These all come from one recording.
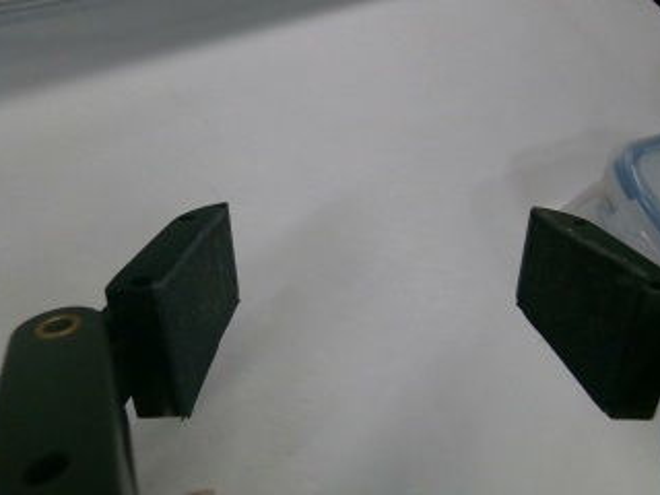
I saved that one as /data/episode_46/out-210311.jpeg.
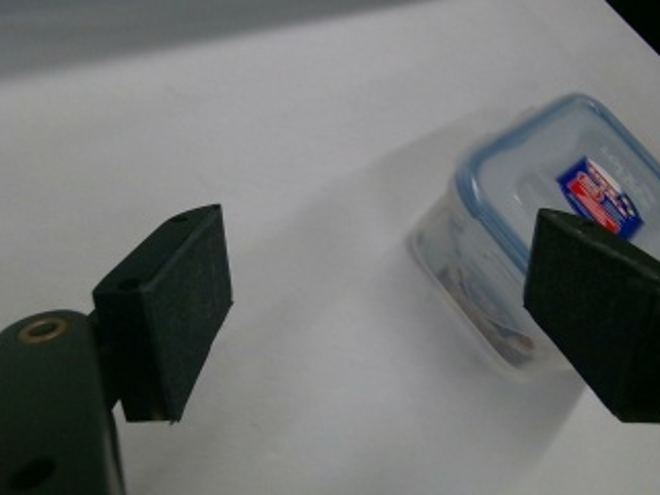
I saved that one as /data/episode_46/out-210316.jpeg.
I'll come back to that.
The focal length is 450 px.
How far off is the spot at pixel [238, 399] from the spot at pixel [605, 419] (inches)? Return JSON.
{"result_in": 6.3}
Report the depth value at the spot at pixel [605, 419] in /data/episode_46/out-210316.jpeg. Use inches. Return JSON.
{"result_in": 7.5}
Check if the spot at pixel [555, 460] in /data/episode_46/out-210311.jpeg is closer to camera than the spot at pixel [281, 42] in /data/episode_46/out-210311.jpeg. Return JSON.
{"result": true}
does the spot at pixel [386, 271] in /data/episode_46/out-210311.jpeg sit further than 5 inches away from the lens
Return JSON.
{"result": true}
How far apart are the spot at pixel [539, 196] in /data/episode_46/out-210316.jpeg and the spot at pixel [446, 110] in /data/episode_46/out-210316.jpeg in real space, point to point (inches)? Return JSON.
{"result_in": 4.2}
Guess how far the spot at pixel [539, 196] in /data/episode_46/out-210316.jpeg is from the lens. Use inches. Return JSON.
{"result_in": 6.3}
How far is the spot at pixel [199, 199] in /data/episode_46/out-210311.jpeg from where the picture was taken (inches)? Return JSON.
{"result_in": 6.3}
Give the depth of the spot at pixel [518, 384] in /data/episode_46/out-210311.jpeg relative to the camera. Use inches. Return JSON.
{"result_in": 6.5}
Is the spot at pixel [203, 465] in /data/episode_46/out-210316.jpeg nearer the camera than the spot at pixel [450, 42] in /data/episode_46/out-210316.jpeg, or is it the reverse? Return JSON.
{"result": "spot at pixel [203, 465] in /data/episode_46/out-210316.jpeg"}
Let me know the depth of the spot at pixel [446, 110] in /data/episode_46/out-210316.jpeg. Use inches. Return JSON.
{"result_in": 9.8}
